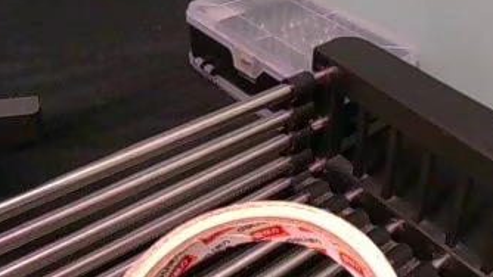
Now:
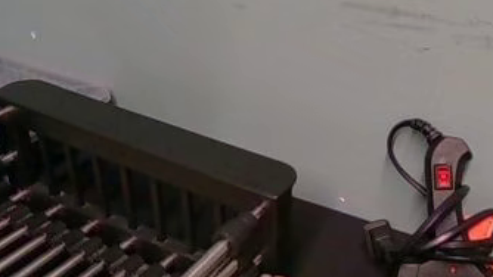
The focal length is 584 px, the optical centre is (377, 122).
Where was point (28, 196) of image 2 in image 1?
[325, 168]
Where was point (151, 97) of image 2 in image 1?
[464, 73]
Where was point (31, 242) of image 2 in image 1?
hidden
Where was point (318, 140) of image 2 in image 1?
out of view
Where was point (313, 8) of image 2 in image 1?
out of view
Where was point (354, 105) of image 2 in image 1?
out of view
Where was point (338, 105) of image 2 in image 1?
out of view
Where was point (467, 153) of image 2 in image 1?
out of view
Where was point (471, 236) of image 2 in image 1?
out of view
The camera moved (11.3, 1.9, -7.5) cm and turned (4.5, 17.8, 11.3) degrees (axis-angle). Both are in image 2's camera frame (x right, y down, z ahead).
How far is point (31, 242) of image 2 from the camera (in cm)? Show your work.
Same point in image 1: hidden, so can't triangulate
Depth by eye ≈ 35.4 cm
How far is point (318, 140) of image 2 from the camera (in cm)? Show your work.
Same point in image 1: out of view, so can't triangulate
Depth by eye ≈ 41.1 cm
